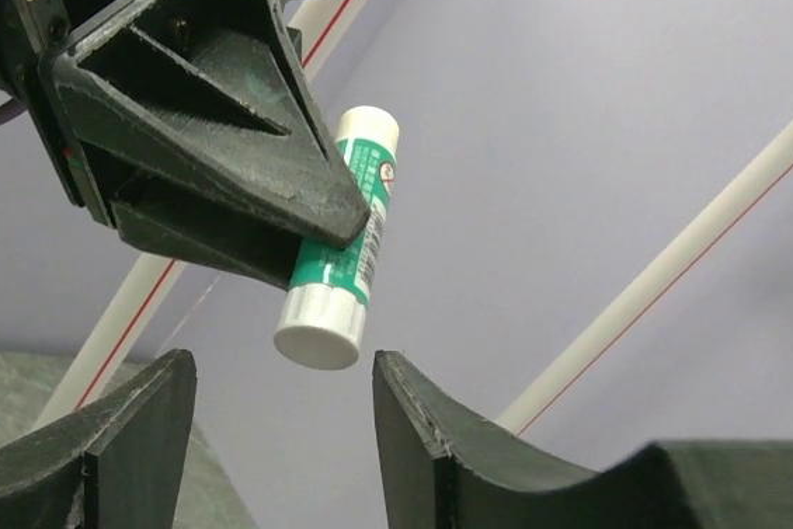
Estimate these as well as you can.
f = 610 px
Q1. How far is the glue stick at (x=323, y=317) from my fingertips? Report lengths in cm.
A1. 2.4 cm

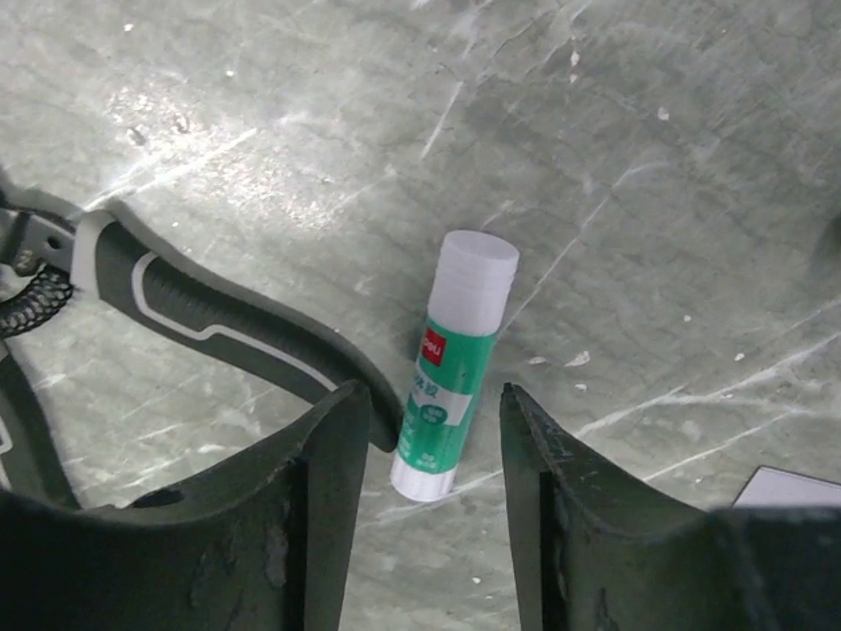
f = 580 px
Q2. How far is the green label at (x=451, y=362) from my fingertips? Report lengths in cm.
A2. 1.0 cm

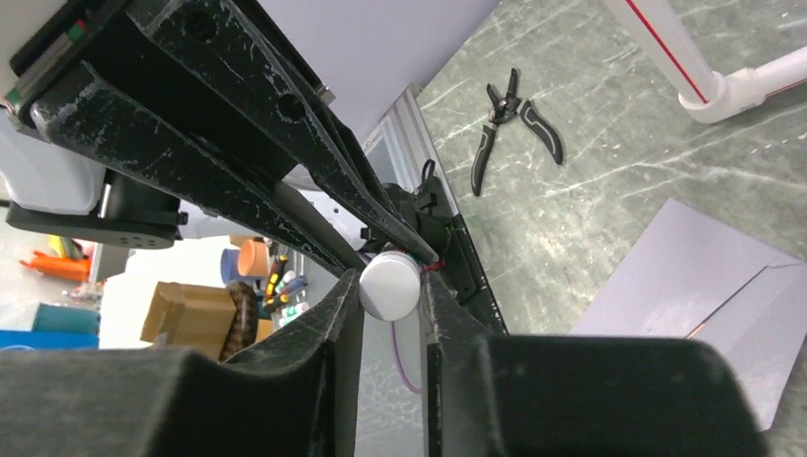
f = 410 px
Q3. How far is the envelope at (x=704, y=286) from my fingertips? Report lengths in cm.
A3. 33.0 cm

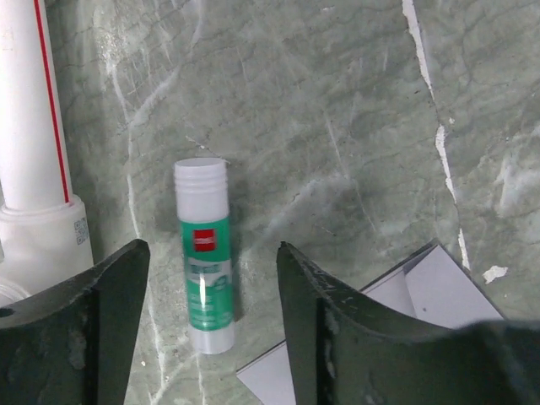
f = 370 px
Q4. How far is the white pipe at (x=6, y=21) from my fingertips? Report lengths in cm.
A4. 10.8 cm

